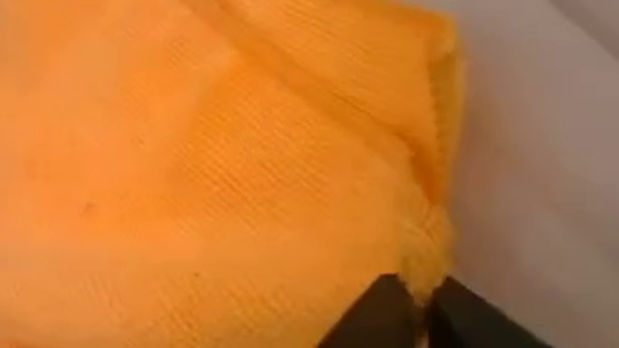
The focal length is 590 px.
Operator: depth of the surface at x=294, y=20
Answer in millimeters.
Robot: 154 mm
Operator: Of the two, the surface at x=49, y=316 and the surface at x=579, y=13, which one is farther back?
Robot: The surface at x=49, y=316
Operator: If you measured from the camera, would the surface at x=496, y=86 or the surface at x=51, y=189 be closer?
Robot: The surface at x=496, y=86
Operator: Tell me how far into the scene the surface at x=53, y=218 sits, measured from the camera. Answer in millimeters.
Robot: 187 mm
Operator: Please estimate how far the surface at x=131, y=127 lies from the surface at x=53, y=218. Answer in millimeters.
Robot: 39 mm
Operator: Depth of the surface at x=131, y=127 from the viewer? Answer in millimeters.
Robot: 177 mm
